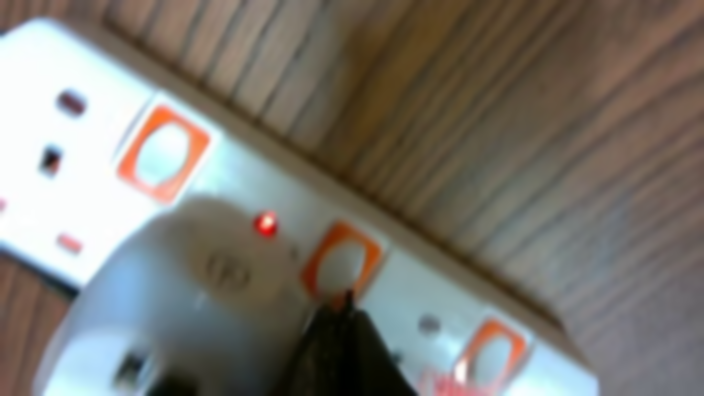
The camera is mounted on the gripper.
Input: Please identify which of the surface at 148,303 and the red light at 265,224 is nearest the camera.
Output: the surface at 148,303
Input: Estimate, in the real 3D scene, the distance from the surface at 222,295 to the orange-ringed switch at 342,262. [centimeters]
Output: roughly 3.9 centimetres
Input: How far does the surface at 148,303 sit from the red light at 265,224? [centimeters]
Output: roughly 3.6 centimetres
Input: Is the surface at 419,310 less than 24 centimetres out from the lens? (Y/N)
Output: Y
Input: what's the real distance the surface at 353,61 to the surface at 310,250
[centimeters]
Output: roughly 5.5 centimetres
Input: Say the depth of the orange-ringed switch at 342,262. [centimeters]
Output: roughly 10.0 centimetres
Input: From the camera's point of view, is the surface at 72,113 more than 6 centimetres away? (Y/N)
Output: Y
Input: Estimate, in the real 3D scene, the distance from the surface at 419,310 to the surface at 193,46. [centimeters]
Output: roughly 10.1 centimetres
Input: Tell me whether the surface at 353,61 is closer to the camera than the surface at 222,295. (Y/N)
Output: N
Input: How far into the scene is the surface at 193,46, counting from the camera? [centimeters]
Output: roughly 10.3 centimetres
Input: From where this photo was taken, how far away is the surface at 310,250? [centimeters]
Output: roughly 9.8 centimetres
